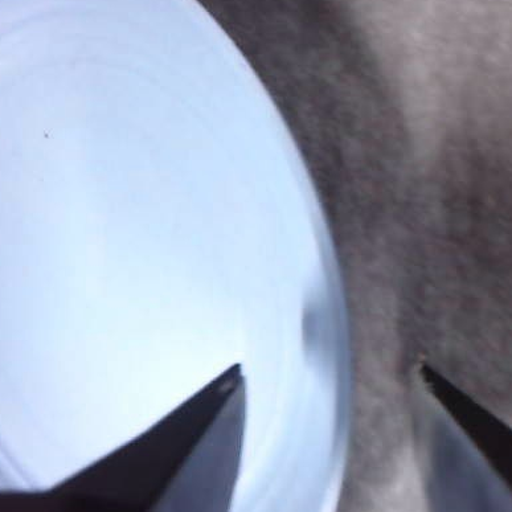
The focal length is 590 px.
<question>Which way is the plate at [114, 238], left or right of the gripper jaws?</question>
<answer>left</answer>
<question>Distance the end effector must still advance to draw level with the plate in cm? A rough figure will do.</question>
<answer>5 centimeters</answer>
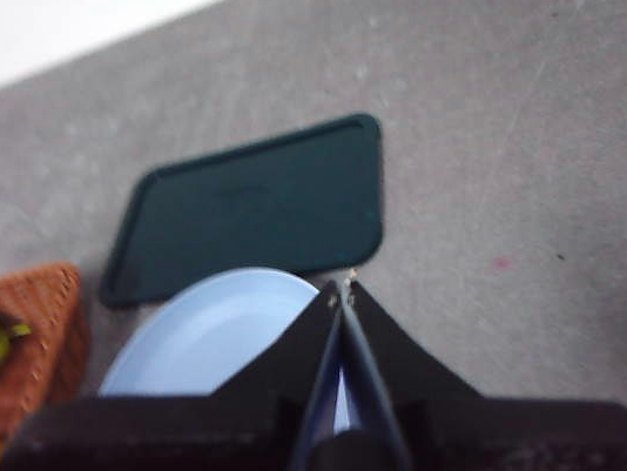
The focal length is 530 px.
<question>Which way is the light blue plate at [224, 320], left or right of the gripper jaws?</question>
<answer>left</answer>
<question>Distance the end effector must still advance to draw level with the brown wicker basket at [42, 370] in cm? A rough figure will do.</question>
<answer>20 centimeters</answer>
